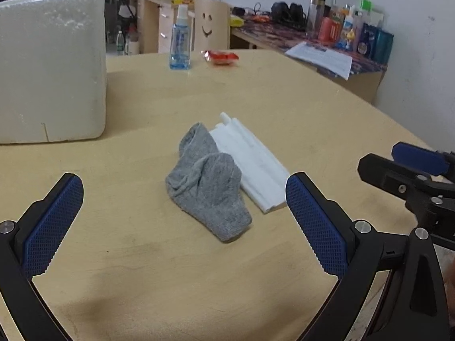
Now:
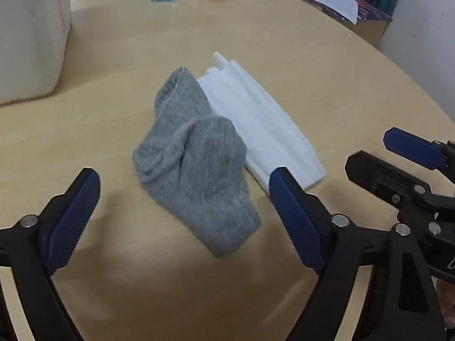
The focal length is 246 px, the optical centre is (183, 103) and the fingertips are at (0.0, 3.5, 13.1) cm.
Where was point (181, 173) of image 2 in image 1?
[198, 189]
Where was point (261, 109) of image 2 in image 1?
[253, 151]
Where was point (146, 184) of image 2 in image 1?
[175, 197]
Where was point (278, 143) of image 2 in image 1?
[265, 173]
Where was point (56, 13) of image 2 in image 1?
[103, 78]
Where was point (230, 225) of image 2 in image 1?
[231, 220]
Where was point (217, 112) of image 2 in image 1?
[222, 151]
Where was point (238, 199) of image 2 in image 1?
[236, 204]
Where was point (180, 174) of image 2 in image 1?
[198, 190]
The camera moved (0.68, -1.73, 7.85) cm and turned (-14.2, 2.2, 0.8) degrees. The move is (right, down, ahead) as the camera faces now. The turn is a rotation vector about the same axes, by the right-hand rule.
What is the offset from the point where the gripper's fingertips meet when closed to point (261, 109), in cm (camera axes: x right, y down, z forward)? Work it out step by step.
Match in image 1: (253, 151)
Lens distortion: too large to triangulate
Depth ≈ 17.4 cm
Right of the camera ≈ 5.7 cm
Down from the camera ≈ 0.4 cm
Offset = (right, down, depth) − fingertips = (5.7, 0.4, 17.4) − (0.0, 3.5, 13.1) = (5.7, -3.1, 4.3) cm
If I closed now, would that point be between the fingertips? no
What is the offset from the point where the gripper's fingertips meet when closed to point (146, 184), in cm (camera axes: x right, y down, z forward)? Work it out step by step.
Match in image 1: (175, 197)
Lens distortion: small
With the camera's turn undone = (175, 197) rotated by (14.2, -2.2, -0.8) degrees = (167, 132)
Shift in y = 132 − 184 = -52 px
Pixels from centre = 132 − 103 = 29 px
Depth = (focal length × move down − pixels from centre × move ahead) / shift = (246 × (-1.73) − 29 × 7.85) / (-52) = (-425.58 − 227.65) / (-52) = -653.23 / (-52) = 12.6 cm
Right of the camera ≈ -2.0 cm
Down from the camera ≈ 4.4 cm
Offset = (right, down, depth) − fingertips = (-2.0, 4.4, 12.6) − (0.0, 3.5, 13.1) = (-2.0, 0.9, -0.5) cm
If I closed now, would that point be between the fingertips? yes
